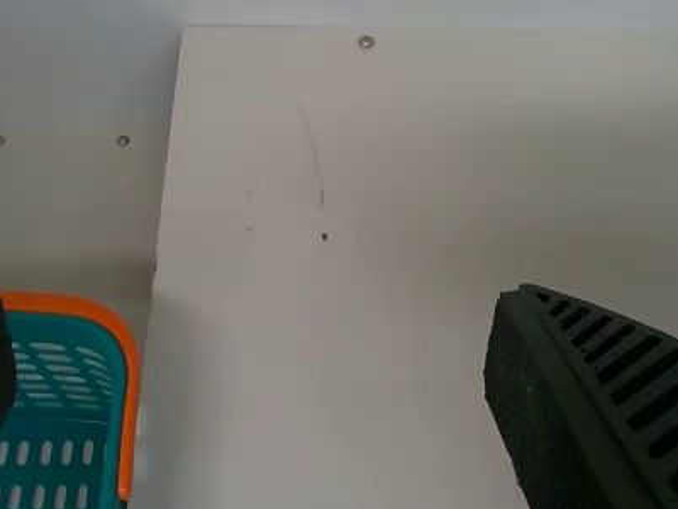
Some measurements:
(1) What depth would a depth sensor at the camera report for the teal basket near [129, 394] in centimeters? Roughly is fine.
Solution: Roughly 38 centimeters from the viewpoint.
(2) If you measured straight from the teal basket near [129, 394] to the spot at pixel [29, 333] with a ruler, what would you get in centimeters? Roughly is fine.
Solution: Approximately 9 centimeters.
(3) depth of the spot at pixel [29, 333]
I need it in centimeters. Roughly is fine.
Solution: The camera is 41 centimeters from the spot at pixel [29, 333].
